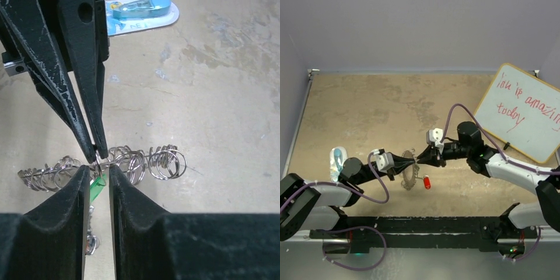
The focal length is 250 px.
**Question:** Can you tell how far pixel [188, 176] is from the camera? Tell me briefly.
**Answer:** Looks like 12.4 inches.

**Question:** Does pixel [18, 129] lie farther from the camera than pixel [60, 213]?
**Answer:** yep

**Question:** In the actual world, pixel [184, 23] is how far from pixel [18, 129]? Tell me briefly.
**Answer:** About 12.3 inches apart.

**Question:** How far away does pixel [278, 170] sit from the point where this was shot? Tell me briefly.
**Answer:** About 13.3 inches from the camera.

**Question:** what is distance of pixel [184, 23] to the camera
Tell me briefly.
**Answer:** Roughly 17.0 inches.

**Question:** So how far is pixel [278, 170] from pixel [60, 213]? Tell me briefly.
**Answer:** Around 12.9 inches, point to point.

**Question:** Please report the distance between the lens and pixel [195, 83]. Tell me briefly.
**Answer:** It's 14.9 inches away.

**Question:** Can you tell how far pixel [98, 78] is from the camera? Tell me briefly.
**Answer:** Around 7.2 inches.

